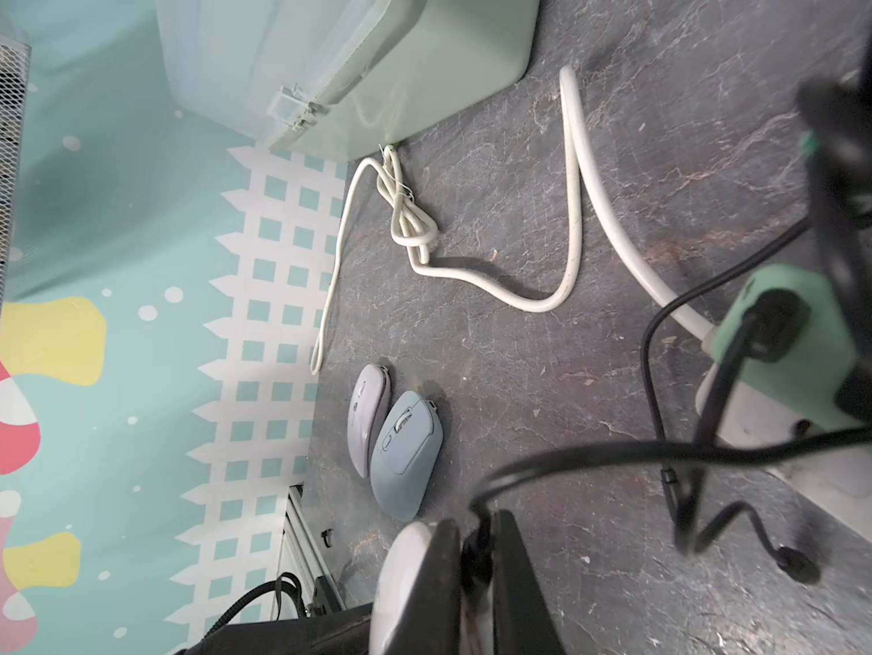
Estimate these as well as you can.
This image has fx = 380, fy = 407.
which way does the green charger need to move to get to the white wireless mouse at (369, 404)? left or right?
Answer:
Left.
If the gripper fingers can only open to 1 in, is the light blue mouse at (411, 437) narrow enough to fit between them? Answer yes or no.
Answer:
No.
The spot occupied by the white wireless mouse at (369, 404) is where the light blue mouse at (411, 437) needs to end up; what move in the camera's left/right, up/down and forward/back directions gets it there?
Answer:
Left by 2.2 in / up by 0.4 in / forward by 3.3 in.
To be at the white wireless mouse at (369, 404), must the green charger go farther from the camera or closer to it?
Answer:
Farther.
